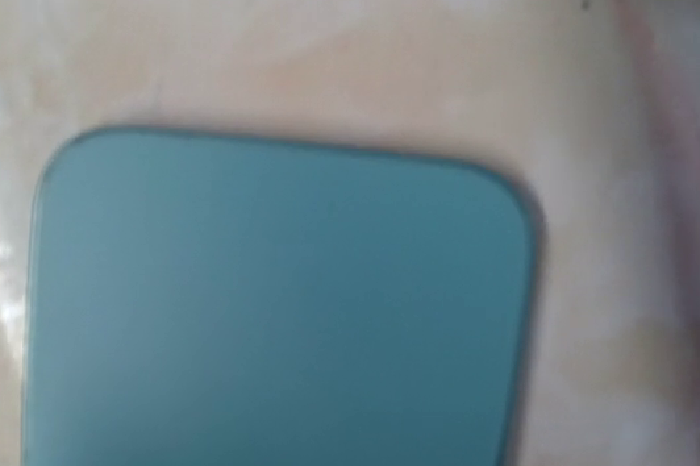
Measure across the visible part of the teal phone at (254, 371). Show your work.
True size ≈ 7.4 cm
Opposite edges: (28, 363), (517, 381)
Apparent size = √((517 - 28)² + (381 - 363)²) = 489 px
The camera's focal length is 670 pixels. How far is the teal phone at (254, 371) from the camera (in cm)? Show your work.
Distance from the camera = focal length · true size / apparent size = 670 · 7.4 / 489 = 10.1 cm
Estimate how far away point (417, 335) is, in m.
0.095
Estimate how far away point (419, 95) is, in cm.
9.6
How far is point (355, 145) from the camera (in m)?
0.097
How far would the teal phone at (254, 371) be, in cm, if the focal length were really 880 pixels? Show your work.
Distance from the camera = focal length · true size / apparent size = 880 · 7.4 / 489 = 13.3 cm
